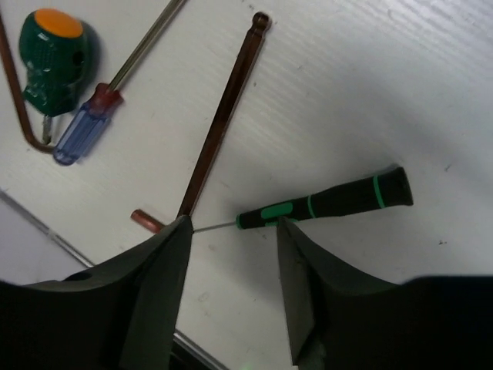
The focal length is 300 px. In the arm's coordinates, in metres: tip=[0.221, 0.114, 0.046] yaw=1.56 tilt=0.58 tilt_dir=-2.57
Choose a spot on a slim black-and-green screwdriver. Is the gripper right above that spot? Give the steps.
Slim black-and-green screwdriver: pixel (386, 190)
Spot straight below the gripper: (257, 193)
Offset right in the picture ≈ 0.068 m
Offset up in the picture ≈ 0.018 m
Picture right, in the arm's axes = (cos(yaw), sin(yaw)) = (cos(1.56), sin(1.56)) = (0.011, 1.000)
Picture up, in the arm's axes = (-sin(yaw), cos(yaw)) = (-1.000, 0.011)
Move = offset right × picture right + offset up × picture up = 0.068 × (0.011, 1.000) + 0.018 × (-1.000, 0.011) = (-0.017, 0.068) m
Goal = tip + move = (0.221, 0.114) + (-0.017, 0.068) = (0.204, 0.182) m
Length of the move = √((-0.017)² + 0.068²) = 0.070 m
Lined up (within 0.02 m)? 0.070 ≥ 0.02, so no
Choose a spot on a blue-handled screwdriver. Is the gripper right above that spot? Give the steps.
Blue-handled screwdriver: pixel (89, 122)
Spot straight below the gripper: (257, 193)
Offset right in the picture ≈ -0.108 m
Offset up in the picture ≈ 0.037 m
Picture right, in the arm's axes = (cos(yaw), sin(yaw)) = (cos(1.56), sin(1.56)) = (0.011, 1.000)
Picture up, in the arm's axes = (-sin(yaw), cos(yaw)) = (-1.000, 0.011)
Move = offset right × picture right + offset up × picture up = -0.108 × (0.011, 1.000) + 0.037 × (-1.000, 0.011) = (-0.038, -0.108) m
Goal = tip + move = (0.221, 0.114) + (-0.038, -0.108) = (0.183, 0.006) m
Length of the move = √((-0.038)² + (-0.108)²) = 0.114 m
Lined up (within 0.02 m)? 0.114 ≥ 0.02, so no
